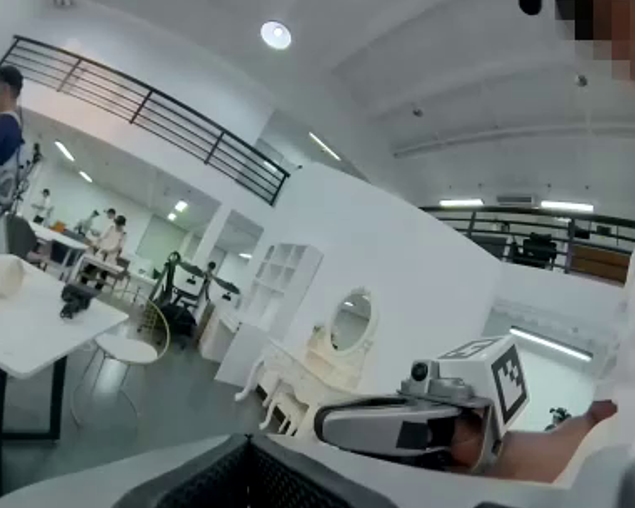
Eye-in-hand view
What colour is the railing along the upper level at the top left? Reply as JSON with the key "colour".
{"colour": "black"}

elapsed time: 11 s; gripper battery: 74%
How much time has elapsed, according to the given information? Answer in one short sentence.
The elapsed time is 11 seconds.

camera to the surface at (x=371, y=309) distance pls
2.34 m

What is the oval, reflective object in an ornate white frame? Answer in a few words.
A mirror.

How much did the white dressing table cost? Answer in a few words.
Can't tell from the photo.

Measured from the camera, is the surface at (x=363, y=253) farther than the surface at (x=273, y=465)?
Yes

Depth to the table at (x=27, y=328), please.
0.37 m

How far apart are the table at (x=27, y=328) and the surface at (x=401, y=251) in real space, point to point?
2.71 m

